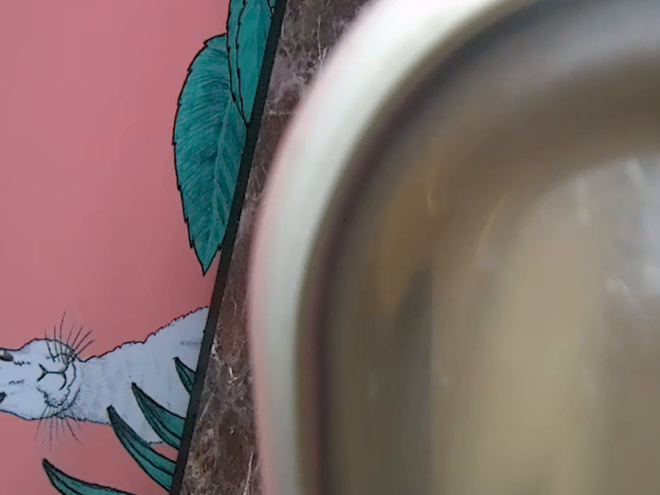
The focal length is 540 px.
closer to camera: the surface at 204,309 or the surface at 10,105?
The surface at 10,105 is the nearer one.
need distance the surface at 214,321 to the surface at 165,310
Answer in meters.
About 0.047m apart.
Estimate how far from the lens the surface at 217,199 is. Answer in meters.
0.662m from the camera.
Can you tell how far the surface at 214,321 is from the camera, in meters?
The camera is 0.635m from the surface at 214,321.
